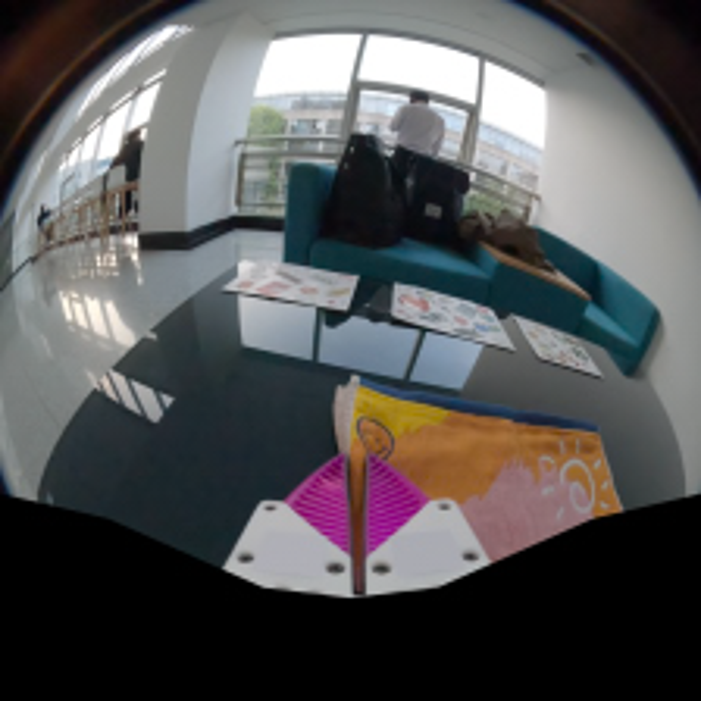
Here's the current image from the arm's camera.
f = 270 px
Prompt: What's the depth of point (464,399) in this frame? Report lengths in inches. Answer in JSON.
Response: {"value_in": 11.0}

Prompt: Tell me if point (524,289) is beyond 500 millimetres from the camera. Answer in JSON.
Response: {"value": true}

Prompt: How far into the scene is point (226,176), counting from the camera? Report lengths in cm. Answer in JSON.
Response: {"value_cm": 224.8}

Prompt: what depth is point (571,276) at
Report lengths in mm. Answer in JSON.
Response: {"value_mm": 1210}

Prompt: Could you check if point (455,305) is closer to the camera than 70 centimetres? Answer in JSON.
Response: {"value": true}

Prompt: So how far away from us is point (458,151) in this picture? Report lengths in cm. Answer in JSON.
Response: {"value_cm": 209.6}

